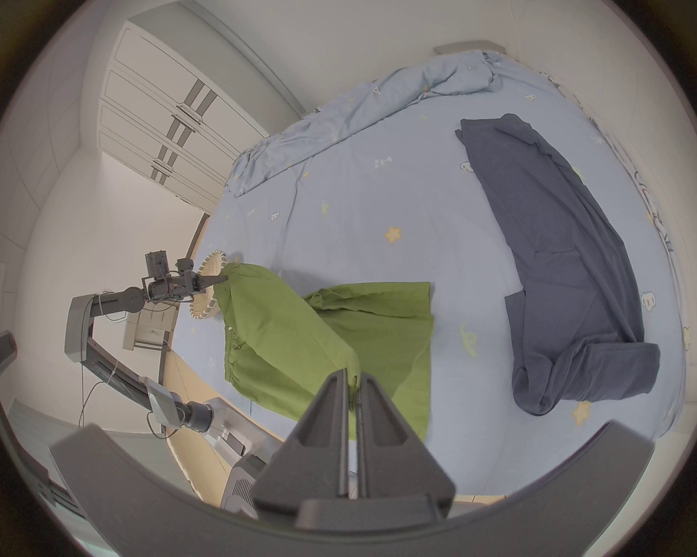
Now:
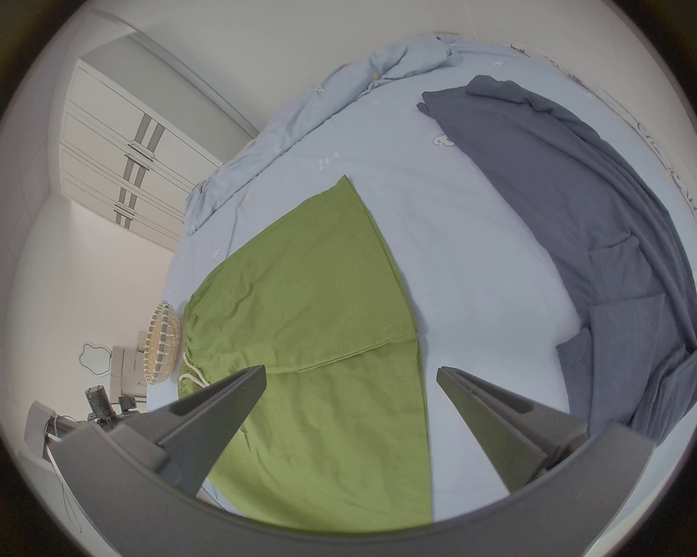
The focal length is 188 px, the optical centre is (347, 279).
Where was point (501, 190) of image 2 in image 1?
[493, 209]
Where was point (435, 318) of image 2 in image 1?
[440, 274]
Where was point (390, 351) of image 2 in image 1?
[413, 286]
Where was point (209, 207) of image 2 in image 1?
[261, 175]
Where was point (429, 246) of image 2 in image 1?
[443, 235]
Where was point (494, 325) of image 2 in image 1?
[470, 281]
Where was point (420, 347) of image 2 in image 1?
[430, 287]
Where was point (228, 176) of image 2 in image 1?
[283, 151]
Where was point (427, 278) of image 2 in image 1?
[439, 252]
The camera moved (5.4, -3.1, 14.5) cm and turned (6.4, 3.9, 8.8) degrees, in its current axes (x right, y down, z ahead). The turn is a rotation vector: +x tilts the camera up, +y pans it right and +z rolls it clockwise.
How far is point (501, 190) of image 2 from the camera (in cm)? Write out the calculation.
Match in image 1: (493, 209)
Lens distortion: too large to triangulate
Depth: about 15.4 cm
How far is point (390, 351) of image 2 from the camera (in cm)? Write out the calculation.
Match in image 1: (413, 286)
Lens distortion: small
Without the rotation = (413, 286) rotated by (-6.4, -3.9, -8.8) degrees = (401, 298)
Shift in y = 298 - 351 = -53 px
Pixels from centre = 298 - 279 = 19 px
Depth = (focal length * move down - pixels from centre * move ahead) / shift = (188 * (-3.1) - 19 * 14.5) / (-53) = (-582.8 - 275.5) / (-53) = -858.3 / (-53) = 16.2 cm
